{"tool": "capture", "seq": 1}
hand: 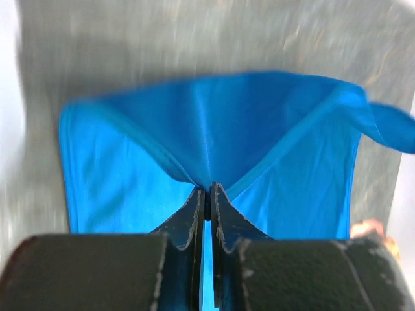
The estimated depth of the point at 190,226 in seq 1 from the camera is 8.4 cm.
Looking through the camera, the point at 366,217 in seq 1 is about 59.4 cm away.
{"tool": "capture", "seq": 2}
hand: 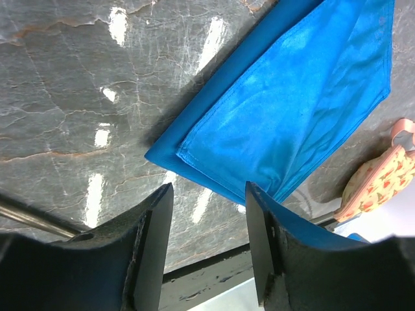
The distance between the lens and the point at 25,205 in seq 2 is 15.6 cm.
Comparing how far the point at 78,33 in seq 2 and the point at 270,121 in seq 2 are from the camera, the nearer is the point at 78,33 in seq 2.
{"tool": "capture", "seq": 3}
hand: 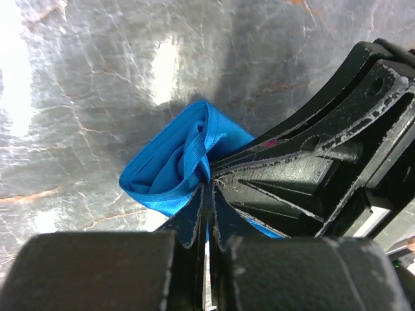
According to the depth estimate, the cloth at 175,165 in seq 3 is 14.3 cm from the camera.
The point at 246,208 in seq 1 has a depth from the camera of 33.6 cm.
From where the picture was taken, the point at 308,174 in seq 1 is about 41.0 cm away.
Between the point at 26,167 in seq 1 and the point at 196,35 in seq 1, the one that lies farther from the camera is the point at 196,35 in seq 1.
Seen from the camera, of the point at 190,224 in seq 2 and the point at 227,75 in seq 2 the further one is the point at 190,224 in seq 2.
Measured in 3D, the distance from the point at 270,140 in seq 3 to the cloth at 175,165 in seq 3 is 5.4 cm.
